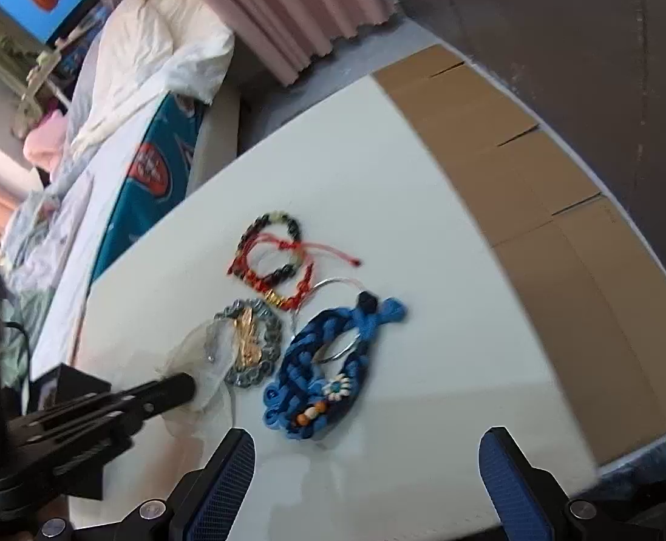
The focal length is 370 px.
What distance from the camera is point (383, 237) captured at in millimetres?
218

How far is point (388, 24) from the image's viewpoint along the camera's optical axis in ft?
5.00

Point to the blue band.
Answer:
[329, 360]

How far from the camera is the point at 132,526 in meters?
0.06

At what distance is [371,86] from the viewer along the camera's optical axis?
0.32 m

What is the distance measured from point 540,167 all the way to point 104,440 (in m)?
0.86

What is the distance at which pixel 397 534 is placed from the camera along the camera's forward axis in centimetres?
12.6

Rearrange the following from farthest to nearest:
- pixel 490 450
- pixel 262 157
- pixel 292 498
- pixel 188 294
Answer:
pixel 262 157 → pixel 188 294 → pixel 292 498 → pixel 490 450

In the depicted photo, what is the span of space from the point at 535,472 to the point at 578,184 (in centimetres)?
77.0

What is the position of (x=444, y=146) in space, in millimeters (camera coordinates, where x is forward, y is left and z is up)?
(893, -273, 325)

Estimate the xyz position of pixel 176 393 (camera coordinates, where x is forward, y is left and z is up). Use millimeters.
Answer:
(209, 99, -72)

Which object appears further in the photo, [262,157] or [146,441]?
[262,157]

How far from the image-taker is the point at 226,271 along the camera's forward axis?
0.941 feet

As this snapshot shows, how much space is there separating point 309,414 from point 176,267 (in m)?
0.23

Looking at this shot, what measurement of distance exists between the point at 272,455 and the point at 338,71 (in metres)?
1.59

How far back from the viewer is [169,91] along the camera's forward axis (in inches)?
38.82

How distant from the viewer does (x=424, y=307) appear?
0.18m

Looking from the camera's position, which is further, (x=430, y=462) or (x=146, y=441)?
(x=146, y=441)
